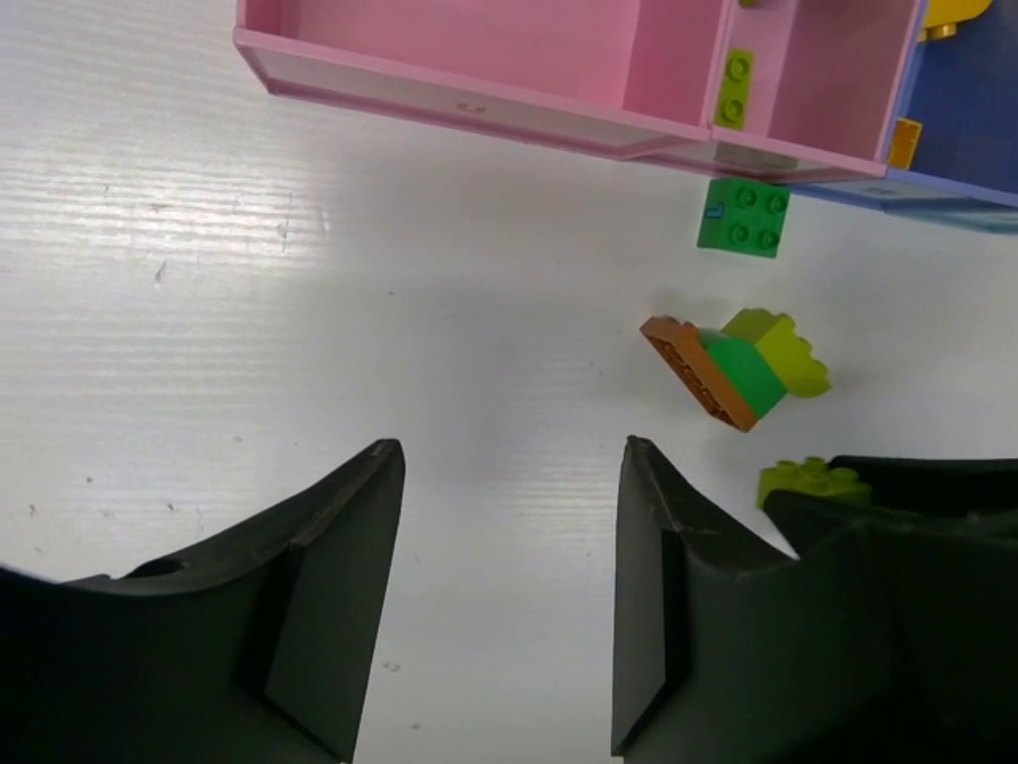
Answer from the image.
Which of the green brick located at column 734, row 354 or the green lego located at column 743, row 215 leaves more empty space between itself and the top of the image?

the green brick

Would cropping away the left half of the photo leave the green lego located at column 743, row 215 in it?

yes

Pulling the green lego located at column 743, row 215 toward the side edge of the photo it's farthest from: left or right?

left

